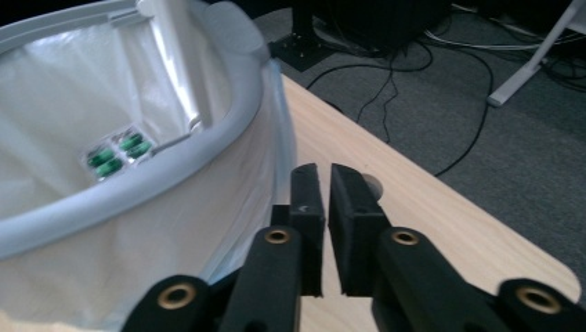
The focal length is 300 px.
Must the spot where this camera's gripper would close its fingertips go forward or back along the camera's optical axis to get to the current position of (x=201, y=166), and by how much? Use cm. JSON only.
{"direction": "forward", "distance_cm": 3.0}

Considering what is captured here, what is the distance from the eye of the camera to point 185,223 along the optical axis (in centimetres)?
17.0

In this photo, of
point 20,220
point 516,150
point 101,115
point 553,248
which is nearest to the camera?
point 20,220

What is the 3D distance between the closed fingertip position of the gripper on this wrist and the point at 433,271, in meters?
0.059

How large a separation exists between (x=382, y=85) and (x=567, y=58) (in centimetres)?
111.0

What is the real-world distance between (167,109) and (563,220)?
144.0cm

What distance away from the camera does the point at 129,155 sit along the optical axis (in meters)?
0.259

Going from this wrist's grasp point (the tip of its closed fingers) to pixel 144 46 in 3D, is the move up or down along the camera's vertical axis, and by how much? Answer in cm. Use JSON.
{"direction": "up", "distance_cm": 10.7}

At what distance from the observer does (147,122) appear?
268 mm

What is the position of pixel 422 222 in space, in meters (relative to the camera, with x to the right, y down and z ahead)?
(0.169, 0.071, 0.387)

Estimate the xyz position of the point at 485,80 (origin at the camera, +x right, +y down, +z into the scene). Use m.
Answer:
(1.059, -0.470, 1.624)

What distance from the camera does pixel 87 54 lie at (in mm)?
238

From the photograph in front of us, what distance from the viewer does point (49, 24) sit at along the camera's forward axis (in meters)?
0.219

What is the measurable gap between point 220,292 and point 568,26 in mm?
2075

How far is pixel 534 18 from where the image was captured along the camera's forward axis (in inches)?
72.46

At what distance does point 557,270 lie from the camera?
1.148 ft

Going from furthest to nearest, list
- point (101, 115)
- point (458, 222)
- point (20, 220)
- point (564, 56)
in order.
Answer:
point (564, 56), point (458, 222), point (101, 115), point (20, 220)

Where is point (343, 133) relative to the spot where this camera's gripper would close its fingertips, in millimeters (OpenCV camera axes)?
(74, -62, 369)

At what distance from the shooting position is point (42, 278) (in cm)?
15.0

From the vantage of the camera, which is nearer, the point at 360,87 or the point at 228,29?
the point at 228,29

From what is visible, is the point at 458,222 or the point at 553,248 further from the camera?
the point at 553,248

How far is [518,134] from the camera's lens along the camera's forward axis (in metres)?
1.378

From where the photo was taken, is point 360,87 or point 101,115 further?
point 360,87

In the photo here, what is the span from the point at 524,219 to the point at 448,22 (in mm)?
1447

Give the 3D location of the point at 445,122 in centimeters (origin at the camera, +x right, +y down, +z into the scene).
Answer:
(74.2, -21.5, 143.8)

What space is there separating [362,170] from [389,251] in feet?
1.249

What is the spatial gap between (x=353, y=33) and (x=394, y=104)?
50.2cm
